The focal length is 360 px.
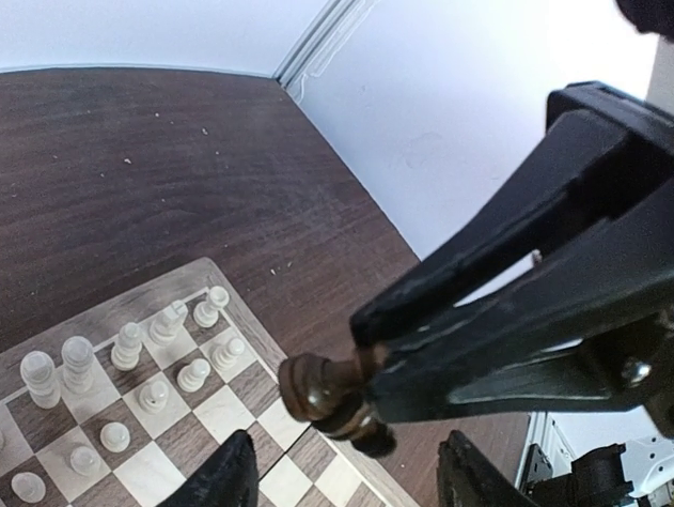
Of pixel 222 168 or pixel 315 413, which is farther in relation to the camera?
pixel 222 168

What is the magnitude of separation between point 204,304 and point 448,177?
42.4 centimetres

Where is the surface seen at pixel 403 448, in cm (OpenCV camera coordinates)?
(6.1, 18.1, 29.7)

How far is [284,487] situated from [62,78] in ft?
1.412

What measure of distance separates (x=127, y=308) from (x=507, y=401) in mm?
212

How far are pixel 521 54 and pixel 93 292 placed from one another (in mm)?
567

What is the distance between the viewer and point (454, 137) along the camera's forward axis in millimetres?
504

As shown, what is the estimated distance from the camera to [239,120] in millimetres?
433

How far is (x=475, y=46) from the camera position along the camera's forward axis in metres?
0.445

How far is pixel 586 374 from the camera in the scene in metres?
0.071

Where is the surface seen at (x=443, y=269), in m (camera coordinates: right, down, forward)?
(0.021, 0.003, 0.069)

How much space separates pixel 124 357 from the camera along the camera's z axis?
168 millimetres

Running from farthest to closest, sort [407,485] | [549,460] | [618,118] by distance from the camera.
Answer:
[549,460] → [407,485] → [618,118]

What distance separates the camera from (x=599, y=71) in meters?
0.357

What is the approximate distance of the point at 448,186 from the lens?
529 millimetres

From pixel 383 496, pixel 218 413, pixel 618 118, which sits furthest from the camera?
pixel 383 496

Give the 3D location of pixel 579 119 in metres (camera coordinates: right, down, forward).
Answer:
(0.059, -0.033, 0.070)

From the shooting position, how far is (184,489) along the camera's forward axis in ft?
0.197

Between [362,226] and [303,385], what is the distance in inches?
15.87

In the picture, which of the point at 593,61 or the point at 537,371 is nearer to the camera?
the point at 537,371

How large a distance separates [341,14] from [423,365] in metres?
0.631

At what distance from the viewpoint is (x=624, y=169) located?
0.204 feet
